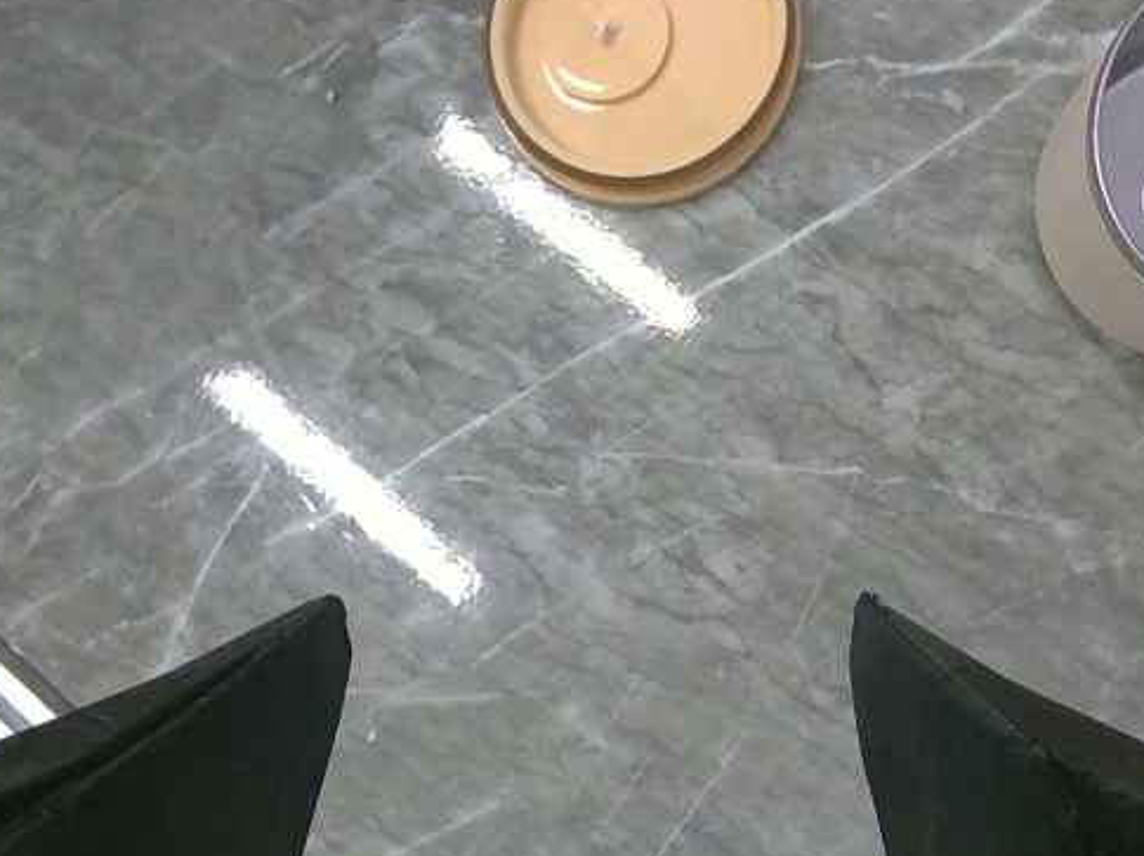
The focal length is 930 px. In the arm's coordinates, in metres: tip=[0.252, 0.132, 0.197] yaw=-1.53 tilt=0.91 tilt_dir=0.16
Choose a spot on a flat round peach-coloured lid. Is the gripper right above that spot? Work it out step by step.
Flat round peach-coloured lid: at (645, 53)
Spot straight below the gripper: (695, 571)
Offset right in the picture ≈ -0.016 m
Offset up in the picture ≈ 0.184 m
Picture right, in the arm's axes = (cos(yaw), sin(yaw)) = (cos(-1.53), sin(-1.53)) = (0.041, -0.999)
Picture up, in the arm's axes = (-sin(yaw), cos(yaw)) = (0.999, 0.041)
Move = offset right × picture right + offset up × picture up = -0.016 × (0.041, -0.999) + 0.184 × (0.999, 0.041) = (0.183, 0.024) m
Goal = tip + move = (0.252, 0.132) + (0.183, 0.024) = (0.435, 0.156) m
Distance to move = √(0.183² + 0.024²) = 0.185 m
Lined up (within 0.02 m)? 0.185 ≥ 0.02, so no
